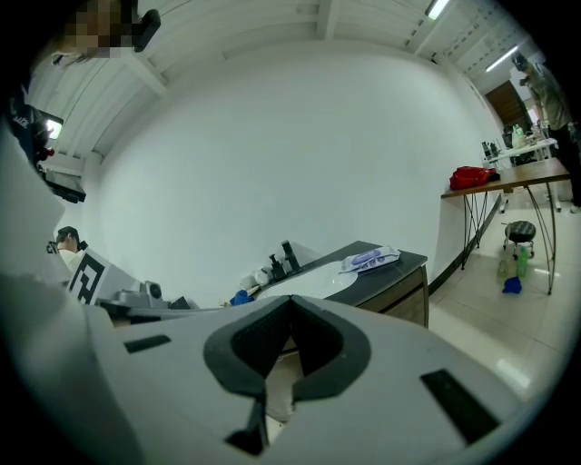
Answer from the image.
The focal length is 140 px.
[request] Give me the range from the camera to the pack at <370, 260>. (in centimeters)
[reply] 43.1 cm.
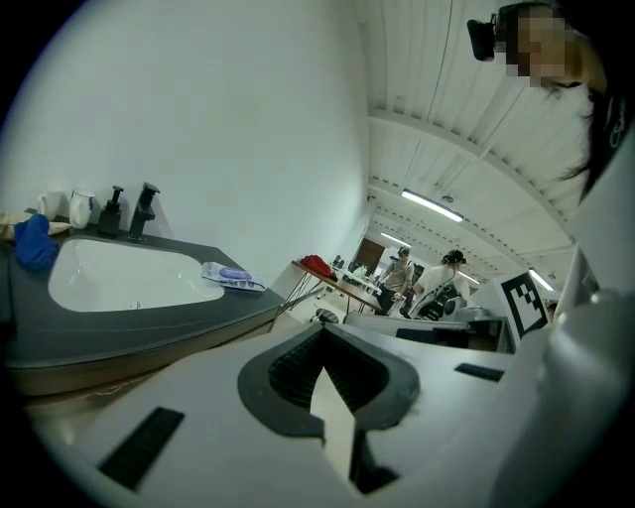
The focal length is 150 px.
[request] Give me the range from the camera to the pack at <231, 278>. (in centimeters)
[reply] 44.5 cm.
